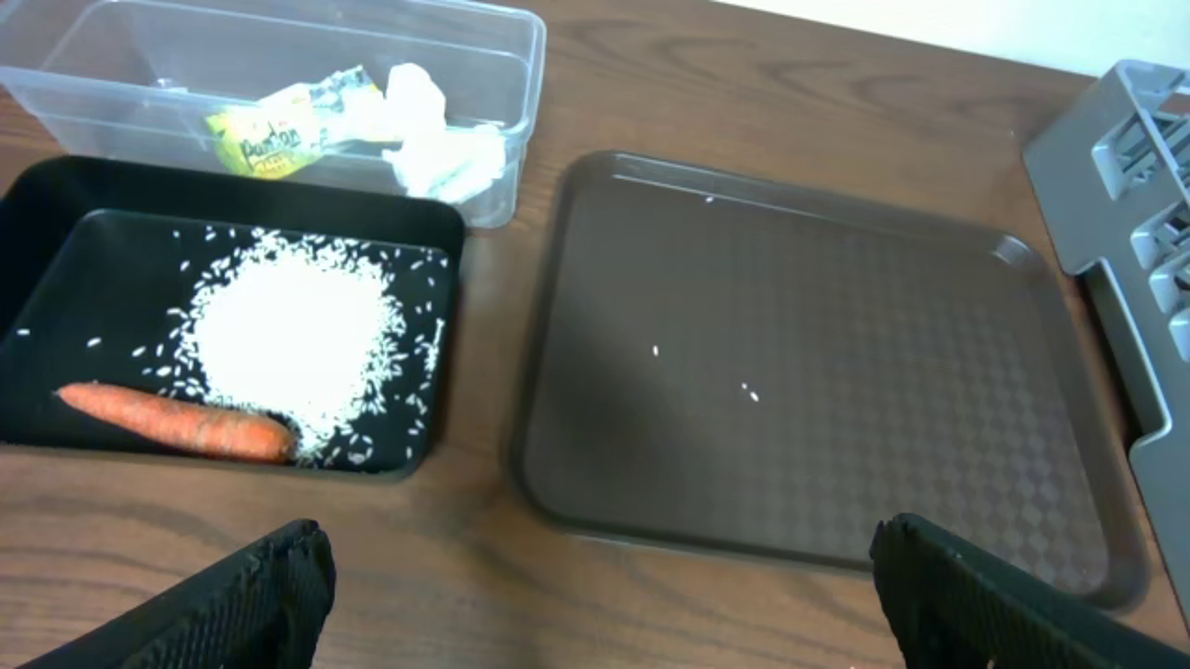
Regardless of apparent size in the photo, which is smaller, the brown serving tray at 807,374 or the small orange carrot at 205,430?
the small orange carrot
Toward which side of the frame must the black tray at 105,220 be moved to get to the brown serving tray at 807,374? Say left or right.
right
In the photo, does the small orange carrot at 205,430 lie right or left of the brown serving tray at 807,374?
left
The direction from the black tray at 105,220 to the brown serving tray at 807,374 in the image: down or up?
down
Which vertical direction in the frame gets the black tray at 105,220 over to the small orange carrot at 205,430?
down
